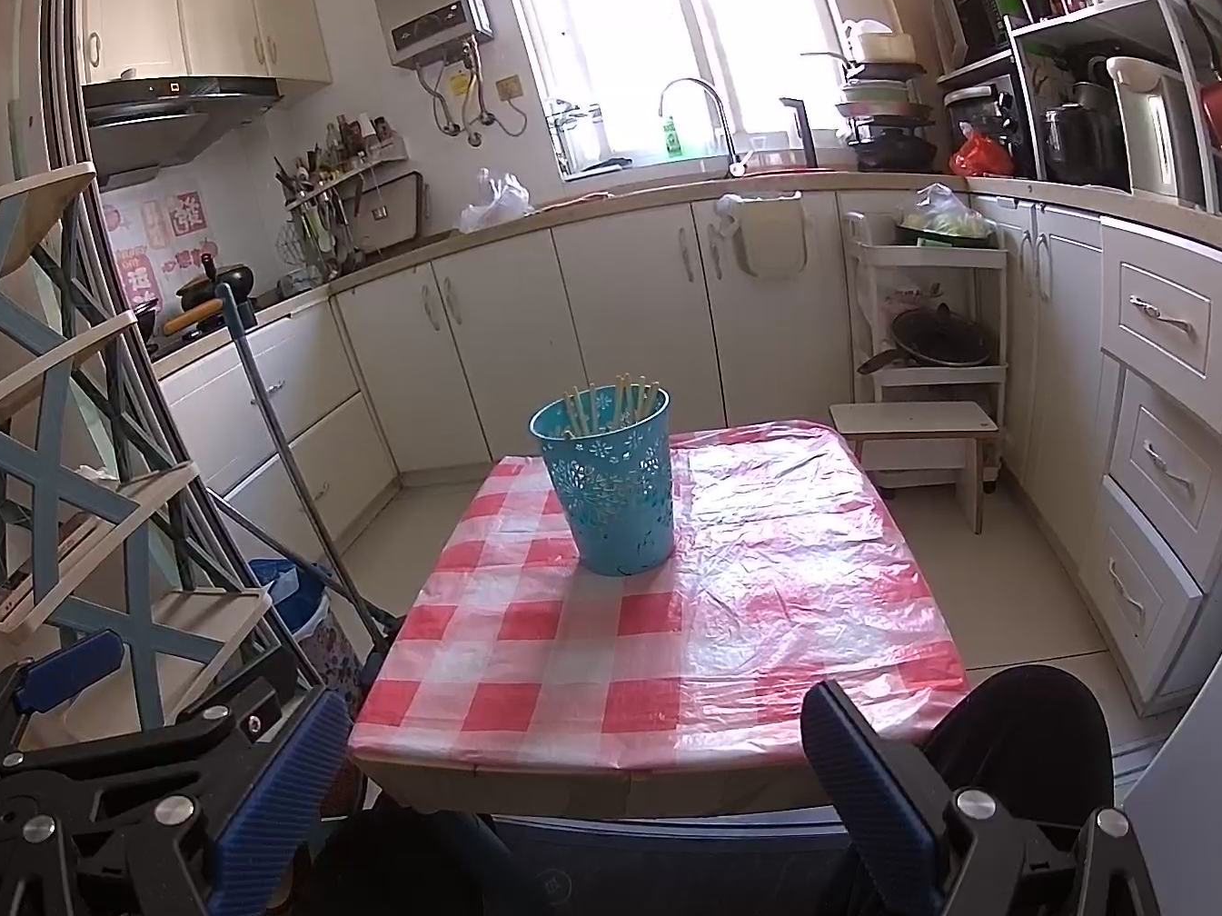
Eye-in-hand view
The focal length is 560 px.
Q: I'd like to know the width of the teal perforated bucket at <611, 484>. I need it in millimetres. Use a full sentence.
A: The teal perforated bucket at <611, 484> measures 111 millimetres across.
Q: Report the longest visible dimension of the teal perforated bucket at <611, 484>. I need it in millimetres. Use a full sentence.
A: Measured along its longest side, the teal perforated bucket at <611, 484> is about 197 millimetres.
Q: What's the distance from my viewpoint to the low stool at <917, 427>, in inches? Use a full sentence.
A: The distance from the camera to the low stool at <917, 427> is 40 inches.
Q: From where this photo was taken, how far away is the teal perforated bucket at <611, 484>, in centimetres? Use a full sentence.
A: Along the camera's viewing axis, the teal perforated bucket at <611, 484> is 49 centimetres out.
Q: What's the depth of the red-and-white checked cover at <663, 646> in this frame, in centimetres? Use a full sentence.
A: Along the camera's viewing axis, the red-and-white checked cover at <663, 646> is 46 centimetres out.
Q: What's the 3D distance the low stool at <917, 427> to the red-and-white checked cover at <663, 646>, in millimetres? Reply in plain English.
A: Straight-line distance, the low stool at <917, 427> to the red-and-white checked cover at <663, 646>: 903 millimetres.
